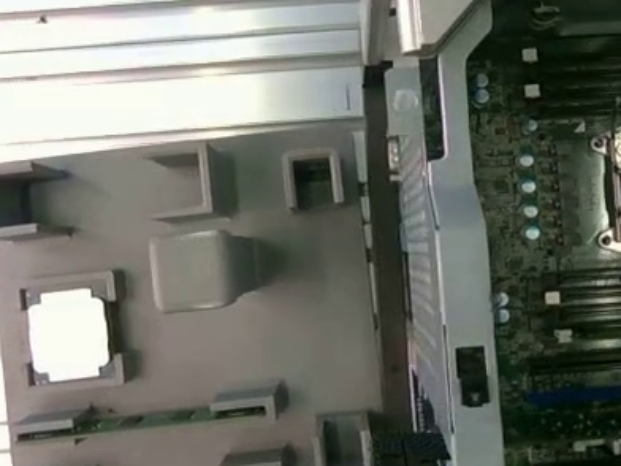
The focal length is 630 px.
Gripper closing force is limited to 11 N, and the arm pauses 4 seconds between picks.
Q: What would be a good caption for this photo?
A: Grey parts tray beside an open computer chassis
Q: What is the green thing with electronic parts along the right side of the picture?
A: It is a computer circuit board, partly covered by a metal frame.
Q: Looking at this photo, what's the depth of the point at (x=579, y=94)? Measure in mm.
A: 349
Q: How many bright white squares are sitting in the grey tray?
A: There is one bright white square in the tray.
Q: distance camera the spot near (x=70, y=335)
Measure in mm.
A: 363
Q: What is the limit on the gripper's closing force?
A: The gripper's closing force is limited to 11 N.
